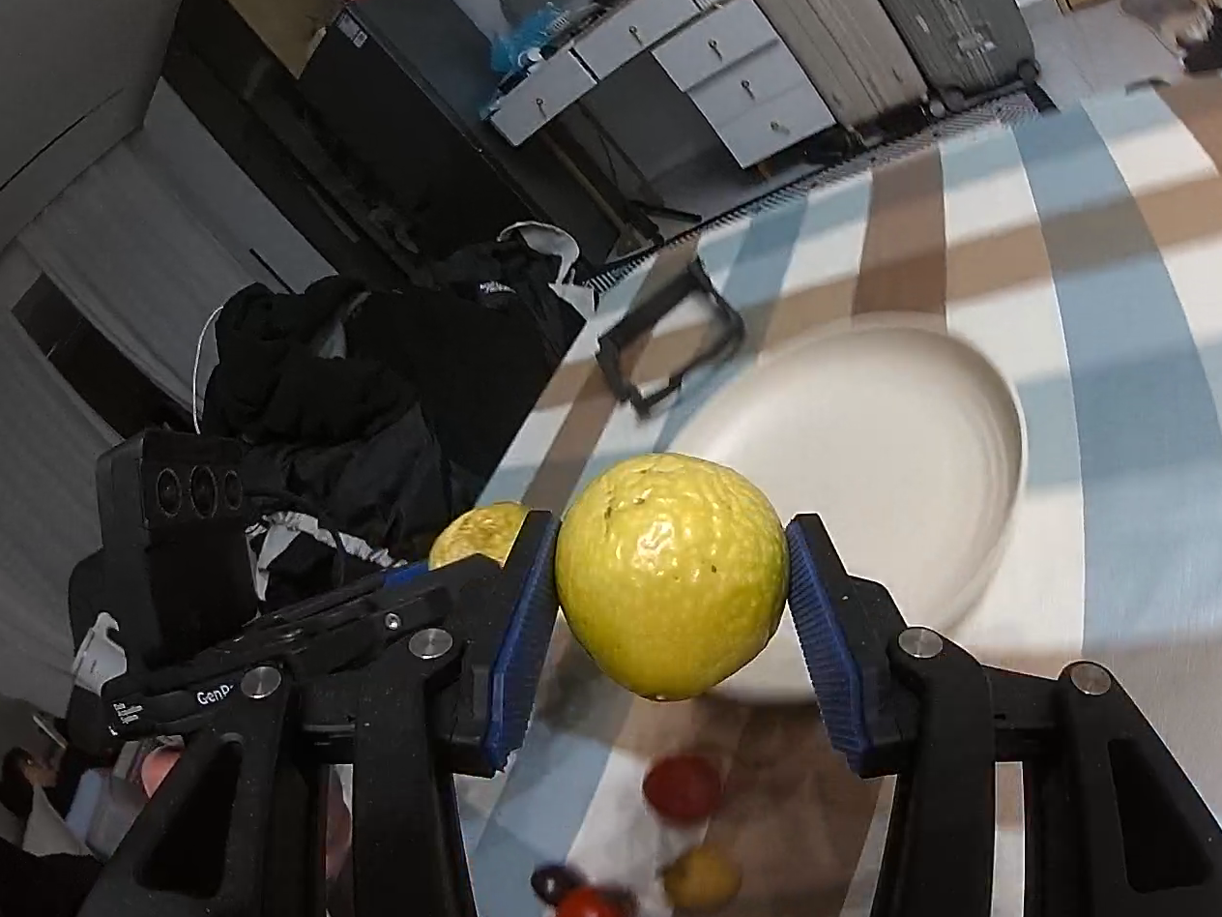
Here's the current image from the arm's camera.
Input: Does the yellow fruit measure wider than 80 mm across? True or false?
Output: false
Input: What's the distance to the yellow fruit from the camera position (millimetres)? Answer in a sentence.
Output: The depth is 100 mm.
